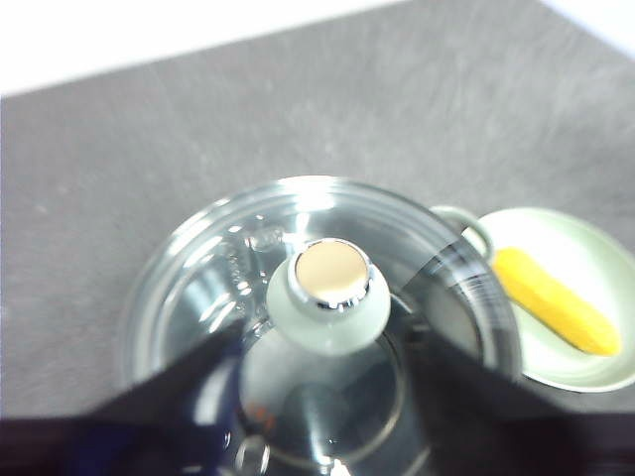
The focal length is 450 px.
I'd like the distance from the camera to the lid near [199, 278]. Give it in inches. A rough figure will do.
Approx. 13 inches
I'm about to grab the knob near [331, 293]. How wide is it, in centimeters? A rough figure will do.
Approx. 6 centimeters
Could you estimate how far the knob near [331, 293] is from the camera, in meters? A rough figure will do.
Approx. 0.23 meters
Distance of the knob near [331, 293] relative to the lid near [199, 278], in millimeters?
Approx. 130 millimeters
